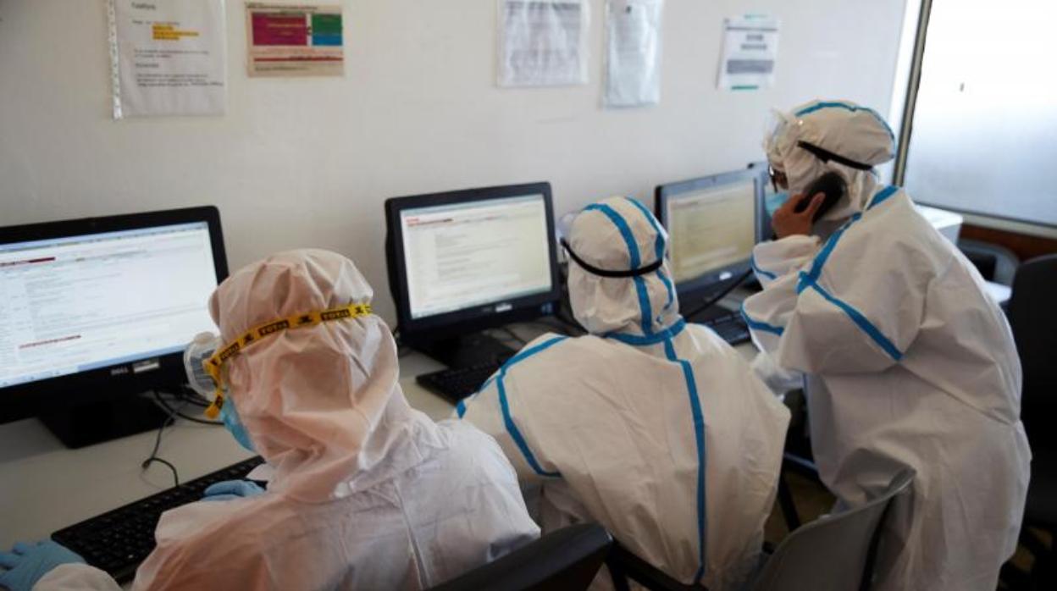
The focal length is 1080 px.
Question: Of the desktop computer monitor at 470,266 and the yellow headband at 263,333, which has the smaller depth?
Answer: The yellow headband.

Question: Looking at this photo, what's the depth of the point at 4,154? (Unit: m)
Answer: 1.932 metres.

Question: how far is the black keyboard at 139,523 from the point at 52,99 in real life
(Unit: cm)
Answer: 79.5 centimetres.

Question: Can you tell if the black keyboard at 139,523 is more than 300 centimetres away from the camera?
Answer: Nope.

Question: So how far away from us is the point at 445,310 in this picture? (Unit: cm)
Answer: 242.7 centimetres.

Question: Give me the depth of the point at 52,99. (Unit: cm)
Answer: 195.4 centimetres.

